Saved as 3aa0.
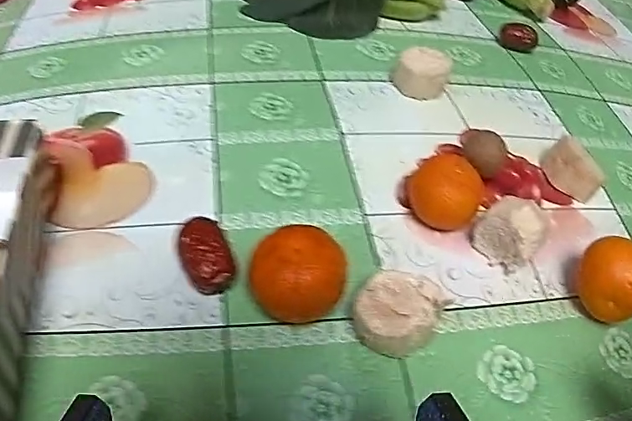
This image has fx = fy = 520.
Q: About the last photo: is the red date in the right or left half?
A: left
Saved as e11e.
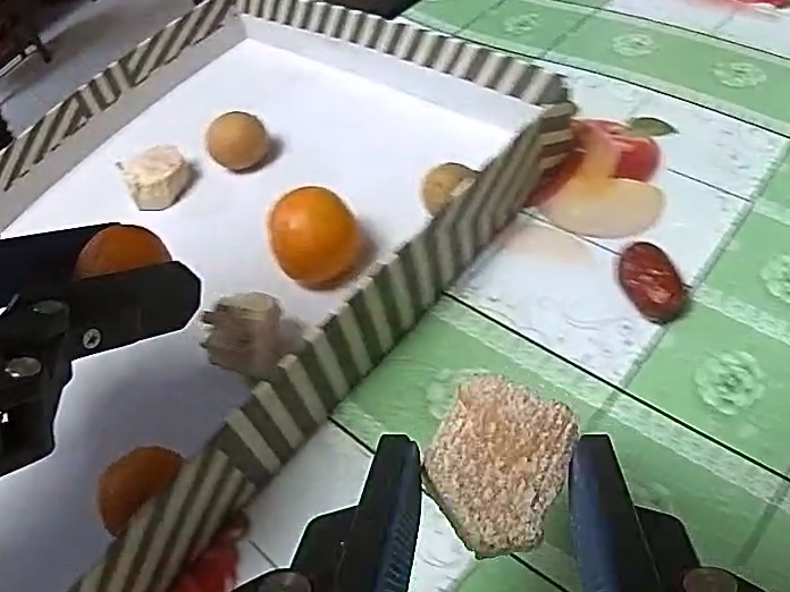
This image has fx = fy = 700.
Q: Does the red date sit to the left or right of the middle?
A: right
